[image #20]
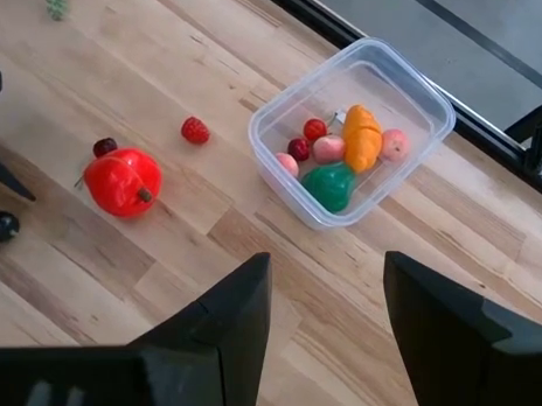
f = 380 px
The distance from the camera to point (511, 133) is 469 mm.
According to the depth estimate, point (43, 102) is 384 mm from the camera.
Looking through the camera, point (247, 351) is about 75 mm away.
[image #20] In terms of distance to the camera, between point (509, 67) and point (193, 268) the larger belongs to point (509, 67).
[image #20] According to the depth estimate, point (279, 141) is 402 mm from the camera.
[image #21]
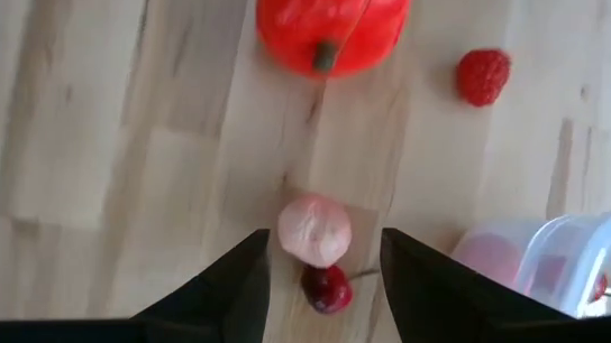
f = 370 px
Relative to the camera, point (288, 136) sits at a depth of 173 mm.
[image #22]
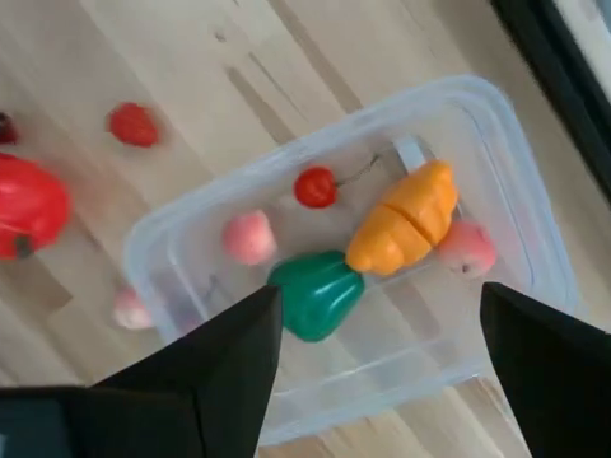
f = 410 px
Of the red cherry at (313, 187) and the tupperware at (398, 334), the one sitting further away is the tupperware.
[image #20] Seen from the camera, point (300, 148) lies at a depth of 380 mm.
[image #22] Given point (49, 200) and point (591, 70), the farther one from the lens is point (49, 200).
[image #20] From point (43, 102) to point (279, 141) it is 235 mm.
